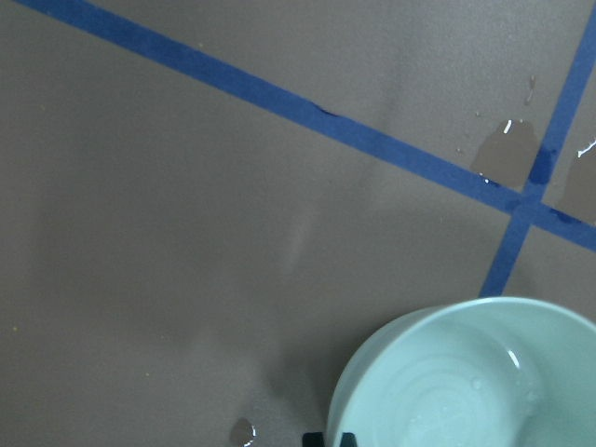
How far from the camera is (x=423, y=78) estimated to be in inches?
6.86

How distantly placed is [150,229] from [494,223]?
0.463 ft

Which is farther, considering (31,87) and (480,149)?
(480,149)

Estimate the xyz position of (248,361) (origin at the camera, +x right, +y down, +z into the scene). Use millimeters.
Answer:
(-20, 55, 175)

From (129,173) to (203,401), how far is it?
95 mm

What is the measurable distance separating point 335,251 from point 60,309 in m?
0.108

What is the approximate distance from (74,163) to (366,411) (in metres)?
0.151

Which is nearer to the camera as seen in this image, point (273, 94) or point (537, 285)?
point (273, 94)

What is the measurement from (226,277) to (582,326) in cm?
13.8

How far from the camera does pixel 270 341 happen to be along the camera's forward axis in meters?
0.176

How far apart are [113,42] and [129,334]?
0.110 meters

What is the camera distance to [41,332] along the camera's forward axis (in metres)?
0.164

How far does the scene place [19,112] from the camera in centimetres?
15.6

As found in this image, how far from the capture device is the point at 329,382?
181 millimetres

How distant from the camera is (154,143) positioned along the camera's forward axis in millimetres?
163

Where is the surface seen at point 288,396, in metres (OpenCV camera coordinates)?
(-0.004, 0.071, 0.179)

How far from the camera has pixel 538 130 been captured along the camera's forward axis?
0.599ft

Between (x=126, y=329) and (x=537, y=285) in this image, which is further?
(x=537, y=285)

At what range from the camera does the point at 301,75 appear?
0.168m

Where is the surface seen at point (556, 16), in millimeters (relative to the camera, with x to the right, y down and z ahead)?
(108, -87, 179)

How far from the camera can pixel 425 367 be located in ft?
0.594
